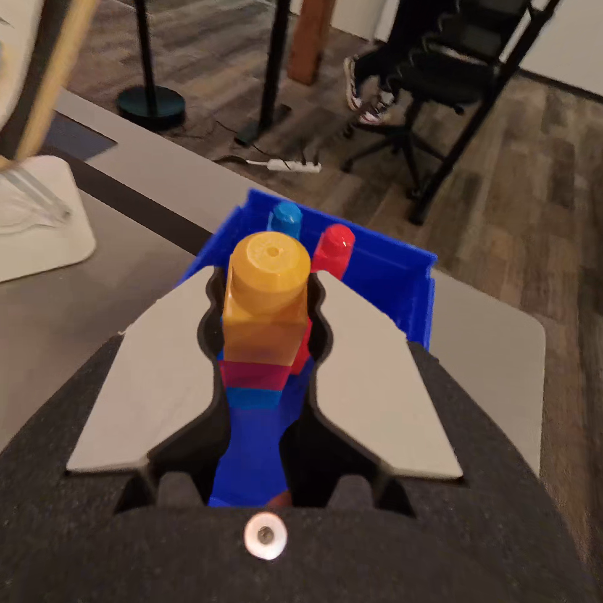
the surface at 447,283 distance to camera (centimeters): 50.1
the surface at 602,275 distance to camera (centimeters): 189.0
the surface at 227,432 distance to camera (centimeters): 7.7
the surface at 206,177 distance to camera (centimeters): 52.7
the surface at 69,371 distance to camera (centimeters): 30.6
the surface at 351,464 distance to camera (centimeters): 6.8
